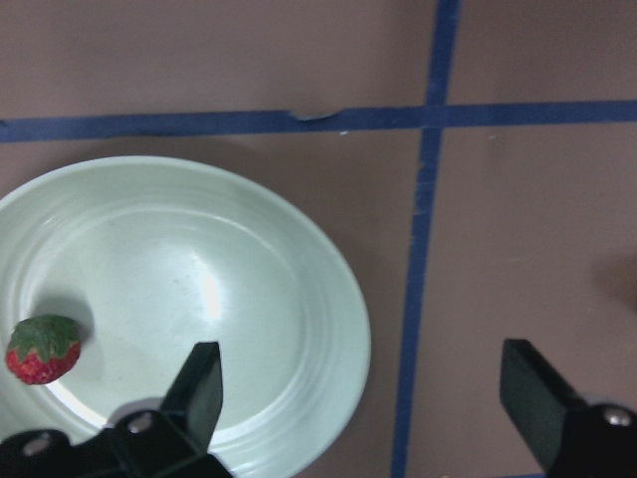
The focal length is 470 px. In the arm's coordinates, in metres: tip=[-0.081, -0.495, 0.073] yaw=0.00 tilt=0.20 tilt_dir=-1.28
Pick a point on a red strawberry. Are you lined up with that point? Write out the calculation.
Red strawberry: at (43, 351)
Spot straight below the gripper: (346, 273)
Error right in the picture: about -0.139 m
Error up in the picture: about -0.029 m
Picture right, in the arm's axes = (cos(yaw), sin(yaw)) = (cos(0.00), sin(0.00)) = (1.000, 0.000)
Picture up, in the arm's axes = (-sin(yaw), cos(yaw)) = (0.000, 1.000)
Move = error right * picture right + error up * picture up = -0.139 * (1.000, 0.000) + (-0.029) * (0.000, 1.000) = (-0.139, -0.029) m
Goal = tip + move = (-0.081, -0.495) + (-0.139, -0.029) = (-0.220, -0.524) m
Distance to move = sqrt((-0.139)^2 + (-0.029)^2) = 0.142 m
Lined up (within 0.02 m)? 0.142 >= 0.02, so no
